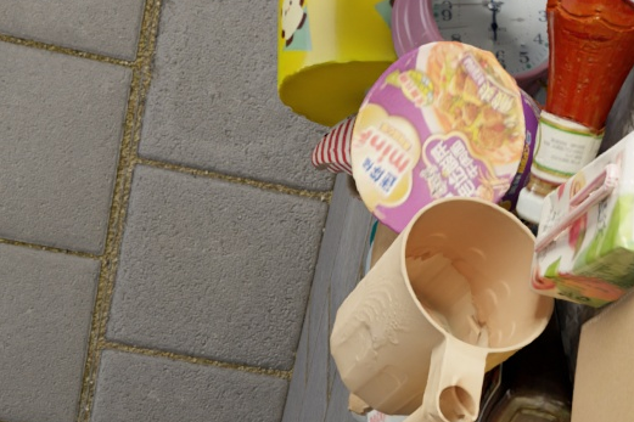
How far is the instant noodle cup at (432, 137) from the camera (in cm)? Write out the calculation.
Endpoints: (400, 57), (400, 233)
True size ≈ 10.3 cm
Apparent size = 233 - 57 = 176 px
Focal length ≈ 1120 px
Depth = focal length × true size / apparent size = 1120 × 10.3 / 176 = 65.5 cm
